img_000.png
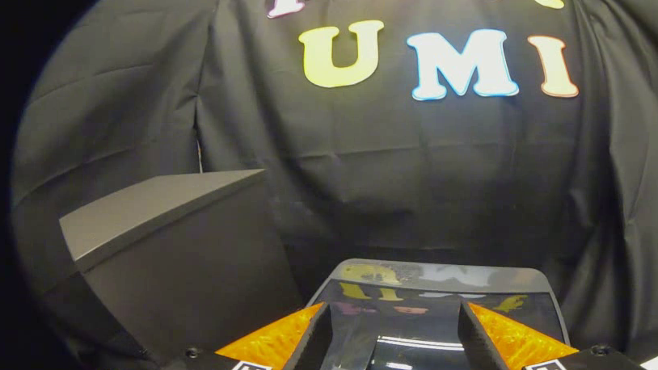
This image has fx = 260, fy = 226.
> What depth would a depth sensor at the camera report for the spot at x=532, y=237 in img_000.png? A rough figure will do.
0.69 meters
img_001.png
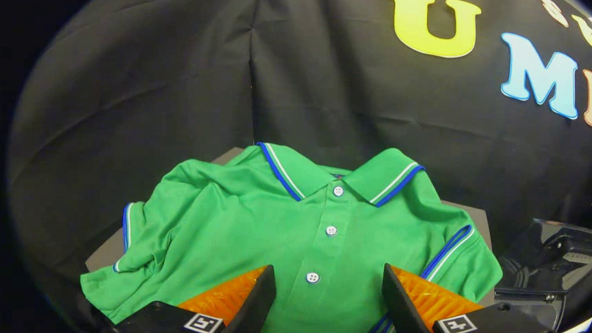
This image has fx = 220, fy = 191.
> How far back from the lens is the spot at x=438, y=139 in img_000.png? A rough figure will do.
0.75 meters
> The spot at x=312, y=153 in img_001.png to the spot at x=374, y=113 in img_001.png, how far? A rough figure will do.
0.28 meters
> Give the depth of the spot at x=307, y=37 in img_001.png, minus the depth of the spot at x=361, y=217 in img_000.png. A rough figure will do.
-0.27 meters
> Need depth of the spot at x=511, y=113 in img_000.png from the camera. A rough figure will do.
0.64 meters
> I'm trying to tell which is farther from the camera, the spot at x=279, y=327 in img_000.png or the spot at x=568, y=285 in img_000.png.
the spot at x=568, y=285 in img_000.png
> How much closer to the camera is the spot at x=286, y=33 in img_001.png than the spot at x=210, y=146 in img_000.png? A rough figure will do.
0.37 meters
